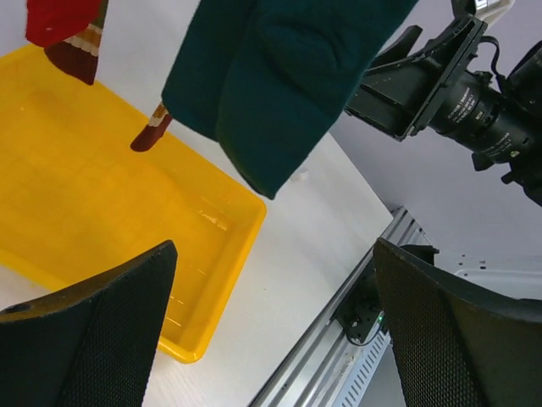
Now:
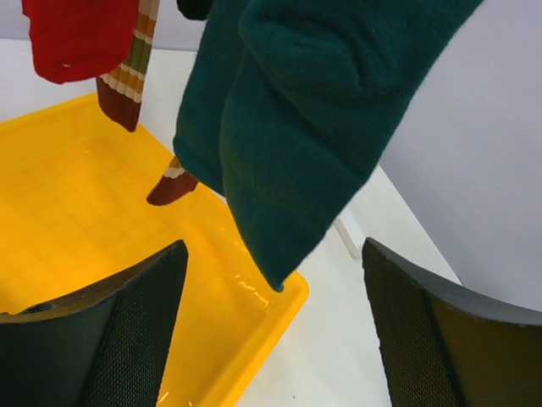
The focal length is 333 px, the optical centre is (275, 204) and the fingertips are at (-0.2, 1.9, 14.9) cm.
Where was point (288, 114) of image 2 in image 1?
[283, 80]
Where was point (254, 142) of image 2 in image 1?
[254, 97]
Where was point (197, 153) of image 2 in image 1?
[186, 104]
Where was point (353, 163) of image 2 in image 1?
[327, 110]
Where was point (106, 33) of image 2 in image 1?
out of view
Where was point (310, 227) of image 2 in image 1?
[297, 152]
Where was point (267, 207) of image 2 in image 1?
[262, 140]
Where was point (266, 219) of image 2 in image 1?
[261, 151]
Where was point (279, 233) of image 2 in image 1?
[272, 159]
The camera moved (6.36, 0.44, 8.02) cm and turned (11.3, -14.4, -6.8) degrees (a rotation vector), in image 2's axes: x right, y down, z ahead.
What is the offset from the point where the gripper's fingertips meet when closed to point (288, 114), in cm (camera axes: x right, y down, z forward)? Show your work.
Match in image 1: (283, 80)
Lens distortion: small
With the camera's turn undone = (283, 80) rotated by (-11.3, 14.4, 6.8) degrees = (377, 154)
Disparity in x = 377 − 288 = 89 px
Pixels from centre = 377 − 275 = 102 px
Depth = (focal length × move right − pixels from centre × move ahead) / disparity = (333 × 6.36 − 102 × 8.02) / 89 = (2117.88 − 818.04) / 89 = 1299.84 / 89 = 14.6 cm
Right of the camera = (x − centre x) × depth / focal length = (288 − 275) × 14.6 / 333 = 0.6 cm
Down from the camera = (y − centre y) × depth / focal length = (114 − 204) × 14.6 / 333 = -3.9 cm
Offset = (right, down, depth) − fingertips = (0.6, -3.9, 14.6) − (-0.2, 1.9, 14.9) = (0.8, -5.8, -0.3) cm
If I closed now, would that point be between the fingertips? no
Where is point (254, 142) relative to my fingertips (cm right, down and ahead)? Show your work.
Match in image 1: (254, 97)
Lens distortion: small
With the camera's turn undone = (254, 97) rotated by (-11.3, 14.4, 6.8) degrees = (346, 168)
Disparity in x = 346 − 254 = 92 px
Pixels from centre = 346 − 275 = 71 px
Depth = (focal length × move right − pixels from centre × move ahead) / disparity = (333 × 6.36 − 71 × 8.02) / 92 = (2117.88 − 569.42) / 92 = 1548.46 / 92 = 16.8 cm
Right of the camera = (x − centre x) × depth / focal length = (254 − 275) × 16.8 / 333 = -1.1 cm
Down from the camera = (y − centre y) × depth / focal length = (142 − 204) × 16.8 / 333 = -3.1 cm
Offset = (right, down, depth) − fingertips = (-1.1, -3.1, 16.8) − (-0.2, 1.9, 14.9) = (-0.9, -5.0, 1.9) cm
If I closed now, would that point be between the fingertips? no
